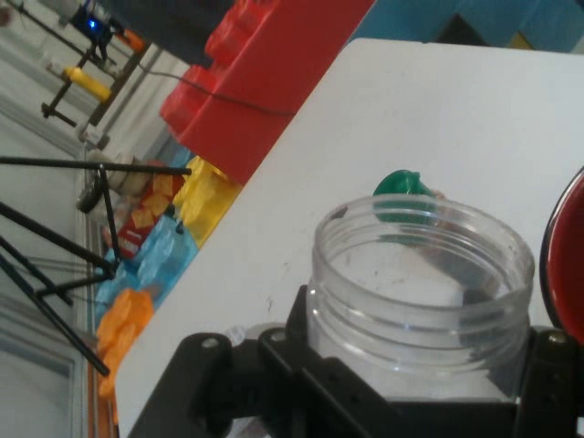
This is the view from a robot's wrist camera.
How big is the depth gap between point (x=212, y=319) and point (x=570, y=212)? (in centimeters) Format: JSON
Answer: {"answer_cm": 35.4}
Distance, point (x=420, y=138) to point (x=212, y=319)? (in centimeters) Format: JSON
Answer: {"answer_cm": 31.3}
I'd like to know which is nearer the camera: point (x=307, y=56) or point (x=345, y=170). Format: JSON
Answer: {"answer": "point (x=345, y=170)"}
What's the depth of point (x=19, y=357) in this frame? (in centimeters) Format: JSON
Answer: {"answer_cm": 104.2}
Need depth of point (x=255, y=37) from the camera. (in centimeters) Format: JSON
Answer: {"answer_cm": 95.1}
